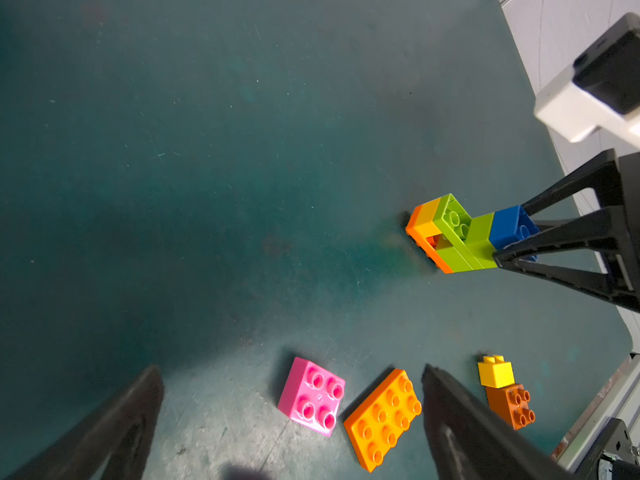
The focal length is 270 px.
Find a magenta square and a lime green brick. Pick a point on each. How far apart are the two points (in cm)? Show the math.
Magenta square: pixel (313, 391), depth ≈ 16.4 cm
Lime green brick: pixel (479, 244), depth ≈ 22.1 cm
Offset in the image plane ≈ 16.3 cm
Depth offset = 22.1 - 16.4 = 5.7 cm
Distance = sqrt(offset in the image plane^2 + depth offset^2) = sqrt(16.3^2 + 5.7^2) = 17.3 cm
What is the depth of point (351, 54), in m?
0.282
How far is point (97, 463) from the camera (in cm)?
6.6
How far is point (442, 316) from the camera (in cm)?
25.3
